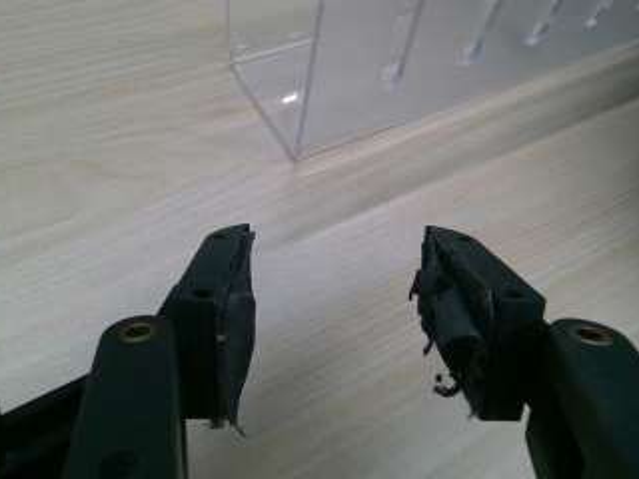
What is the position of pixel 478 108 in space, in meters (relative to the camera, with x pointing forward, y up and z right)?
(0.231, 0.069, 0.084)

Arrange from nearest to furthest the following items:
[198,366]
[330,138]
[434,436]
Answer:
[198,366], [434,436], [330,138]

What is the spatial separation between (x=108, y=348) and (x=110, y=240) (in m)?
0.11

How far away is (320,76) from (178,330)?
0.11 meters

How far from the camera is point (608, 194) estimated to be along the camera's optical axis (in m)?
0.21

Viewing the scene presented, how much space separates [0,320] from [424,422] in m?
0.15

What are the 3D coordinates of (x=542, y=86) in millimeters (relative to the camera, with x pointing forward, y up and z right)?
(248, 86, 125)

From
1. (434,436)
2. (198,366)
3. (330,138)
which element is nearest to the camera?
(198,366)

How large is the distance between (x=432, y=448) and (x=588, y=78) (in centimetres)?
23.5

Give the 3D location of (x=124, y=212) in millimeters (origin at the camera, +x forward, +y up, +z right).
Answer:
(170, 11, -78)

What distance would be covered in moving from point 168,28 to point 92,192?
11.2 centimetres

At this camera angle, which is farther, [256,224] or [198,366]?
[256,224]

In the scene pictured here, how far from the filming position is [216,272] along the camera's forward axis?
0.264 feet

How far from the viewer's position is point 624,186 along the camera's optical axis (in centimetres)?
21.9

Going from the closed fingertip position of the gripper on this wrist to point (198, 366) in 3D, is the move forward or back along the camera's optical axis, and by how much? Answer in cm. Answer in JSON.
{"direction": "back", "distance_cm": 3.9}

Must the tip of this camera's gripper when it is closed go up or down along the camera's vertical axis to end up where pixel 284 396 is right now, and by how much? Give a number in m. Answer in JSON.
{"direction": "down", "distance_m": 0.046}

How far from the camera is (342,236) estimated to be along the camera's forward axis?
0.589 feet

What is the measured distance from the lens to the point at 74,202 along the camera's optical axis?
0.552 feet

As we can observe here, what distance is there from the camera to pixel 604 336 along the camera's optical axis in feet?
0.24

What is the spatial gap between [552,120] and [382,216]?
0.12 metres

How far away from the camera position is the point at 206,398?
0.07 meters

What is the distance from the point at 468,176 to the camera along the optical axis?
0.21 meters

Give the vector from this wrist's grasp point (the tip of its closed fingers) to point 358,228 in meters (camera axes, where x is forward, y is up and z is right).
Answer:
(0.070, 0.011, 0.011)

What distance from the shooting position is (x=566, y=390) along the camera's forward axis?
66 millimetres

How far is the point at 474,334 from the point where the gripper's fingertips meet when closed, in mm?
41

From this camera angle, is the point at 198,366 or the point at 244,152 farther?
the point at 244,152
